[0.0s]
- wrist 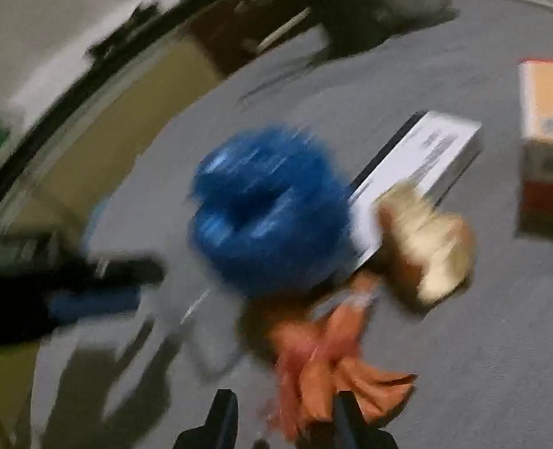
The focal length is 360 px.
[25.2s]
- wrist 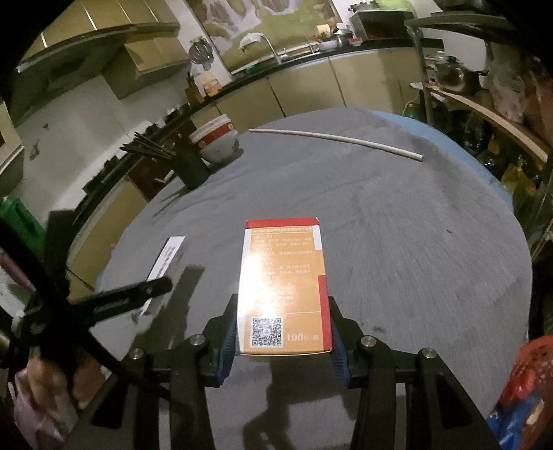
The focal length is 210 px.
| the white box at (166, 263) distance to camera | 21.0 cm |
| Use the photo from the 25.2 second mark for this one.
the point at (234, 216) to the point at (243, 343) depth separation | 23.6 cm |
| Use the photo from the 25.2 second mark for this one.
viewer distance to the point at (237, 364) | 17.2 cm |
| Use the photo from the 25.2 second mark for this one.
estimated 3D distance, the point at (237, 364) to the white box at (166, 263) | 13.0 cm |
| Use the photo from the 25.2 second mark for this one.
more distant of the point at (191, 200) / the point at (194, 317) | the point at (191, 200) |
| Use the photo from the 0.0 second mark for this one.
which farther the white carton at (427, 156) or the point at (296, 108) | the point at (296, 108) |
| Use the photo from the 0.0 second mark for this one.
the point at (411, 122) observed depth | 20.3 cm |
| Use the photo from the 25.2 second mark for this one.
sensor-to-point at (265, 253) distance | 11.2 cm |
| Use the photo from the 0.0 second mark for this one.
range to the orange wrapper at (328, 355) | 12.3 cm |
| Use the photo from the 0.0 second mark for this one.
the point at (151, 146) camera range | 53.3 cm |
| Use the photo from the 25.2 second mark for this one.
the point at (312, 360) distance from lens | 15.2 cm |
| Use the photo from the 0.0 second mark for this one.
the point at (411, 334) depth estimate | 13.5 cm |
